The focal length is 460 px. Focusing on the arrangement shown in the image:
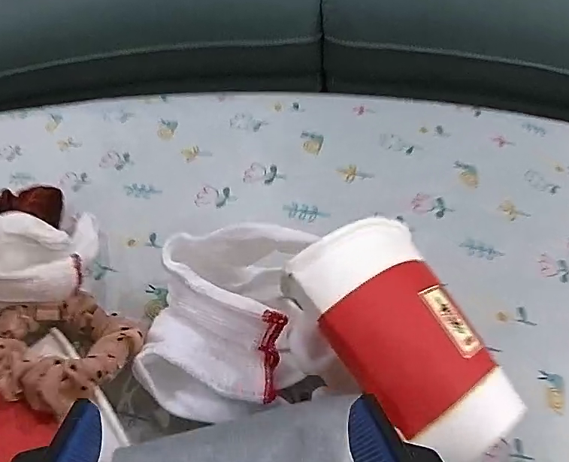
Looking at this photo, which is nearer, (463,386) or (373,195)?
(463,386)

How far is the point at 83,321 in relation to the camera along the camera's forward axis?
186 millimetres

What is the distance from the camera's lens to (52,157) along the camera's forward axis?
0.296m

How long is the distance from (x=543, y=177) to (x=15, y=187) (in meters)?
0.352

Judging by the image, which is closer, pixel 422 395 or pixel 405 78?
pixel 422 395

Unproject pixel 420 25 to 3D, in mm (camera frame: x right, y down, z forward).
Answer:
(202, -300, 611)

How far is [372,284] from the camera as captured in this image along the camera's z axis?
0.486ft

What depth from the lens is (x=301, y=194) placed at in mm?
262

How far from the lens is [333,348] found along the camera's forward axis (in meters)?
0.151

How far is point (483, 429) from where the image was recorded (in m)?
0.129

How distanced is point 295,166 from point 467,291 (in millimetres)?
122

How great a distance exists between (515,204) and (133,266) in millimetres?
221

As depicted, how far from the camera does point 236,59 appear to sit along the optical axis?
2.205 feet

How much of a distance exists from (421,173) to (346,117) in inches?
2.65

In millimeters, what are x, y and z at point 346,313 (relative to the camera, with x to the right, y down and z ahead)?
(20, 26, 145)

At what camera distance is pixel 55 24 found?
0.642 m

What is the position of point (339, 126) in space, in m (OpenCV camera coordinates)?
(0.037, -0.069, 0.300)

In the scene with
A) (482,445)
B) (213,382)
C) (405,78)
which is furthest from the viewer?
(405,78)

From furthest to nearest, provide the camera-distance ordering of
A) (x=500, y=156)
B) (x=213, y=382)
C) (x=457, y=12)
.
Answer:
1. (x=457, y=12)
2. (x=500, y=156)
3. (x=213, y=382)

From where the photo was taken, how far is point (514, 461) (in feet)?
0.538

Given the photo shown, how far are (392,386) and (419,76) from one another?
62.3 centimetres

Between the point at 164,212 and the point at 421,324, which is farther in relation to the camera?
the point at 164,212

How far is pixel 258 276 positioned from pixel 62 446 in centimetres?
11.9
